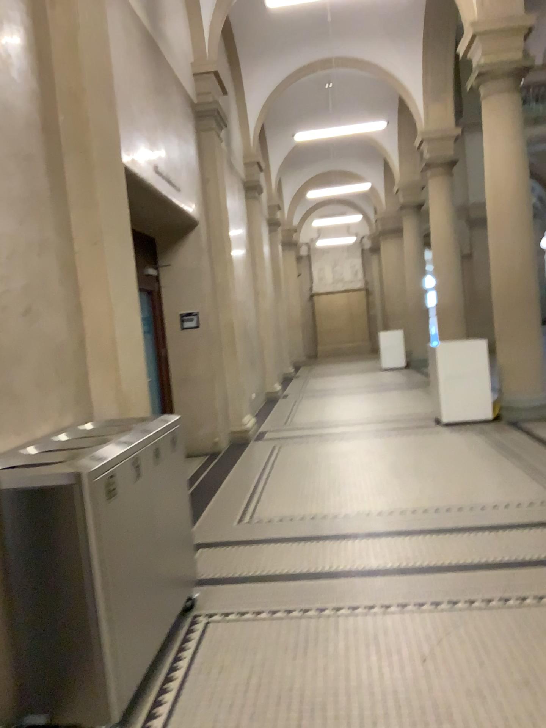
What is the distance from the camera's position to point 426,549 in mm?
3701

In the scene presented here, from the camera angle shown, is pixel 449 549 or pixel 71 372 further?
pixel 449 549

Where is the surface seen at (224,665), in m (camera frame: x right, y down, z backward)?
(-0.21, 1.29, -2.60)

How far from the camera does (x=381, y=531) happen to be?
406cm

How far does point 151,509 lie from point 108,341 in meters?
1.22

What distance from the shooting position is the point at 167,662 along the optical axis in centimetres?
259

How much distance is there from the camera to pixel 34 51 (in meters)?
3.16

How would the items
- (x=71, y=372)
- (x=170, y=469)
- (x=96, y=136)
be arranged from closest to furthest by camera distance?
(x=170, y=469) < (x=71, y=372) < (x=96, y=136)

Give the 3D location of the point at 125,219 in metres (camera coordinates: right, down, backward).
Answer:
(-0.91, -0.87, -3.73)

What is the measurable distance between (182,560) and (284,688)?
0.84 metres

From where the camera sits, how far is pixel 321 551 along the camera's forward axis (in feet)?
12.5

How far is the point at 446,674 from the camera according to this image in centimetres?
241

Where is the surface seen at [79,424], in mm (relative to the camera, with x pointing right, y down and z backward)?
(-1043, 332, -3275)

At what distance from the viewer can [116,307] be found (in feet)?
11.6

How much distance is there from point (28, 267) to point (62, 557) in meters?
1.47

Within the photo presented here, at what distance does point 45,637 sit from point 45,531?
0.37 metres

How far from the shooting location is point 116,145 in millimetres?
3818

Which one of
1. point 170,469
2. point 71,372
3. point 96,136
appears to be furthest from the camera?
point 96,136

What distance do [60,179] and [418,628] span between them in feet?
9.73

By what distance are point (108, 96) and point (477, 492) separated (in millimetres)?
3736

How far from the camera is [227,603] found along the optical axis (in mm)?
3189
